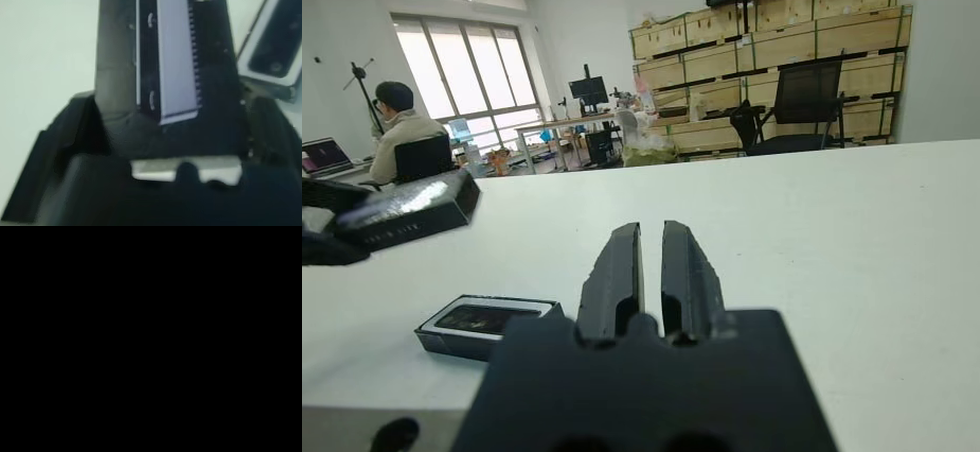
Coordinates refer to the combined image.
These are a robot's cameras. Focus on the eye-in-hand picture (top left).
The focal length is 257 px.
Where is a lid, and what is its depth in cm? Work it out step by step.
Pixel: (165, 52)
Edges: (97, 53), (231, 39)
Size in the image = sqrt((231 - 97)**2 + (53 - 39)**2) = 135 px
True size ~ 5.4 cm
Depth = focal length * true size / size in the image = 257 * 5.4 / 135 = 10.3 cm
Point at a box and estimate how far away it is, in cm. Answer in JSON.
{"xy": [290, 26], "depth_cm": 18.9}
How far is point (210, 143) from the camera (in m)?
0.09
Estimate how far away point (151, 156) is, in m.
0.09
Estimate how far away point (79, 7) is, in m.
0.34
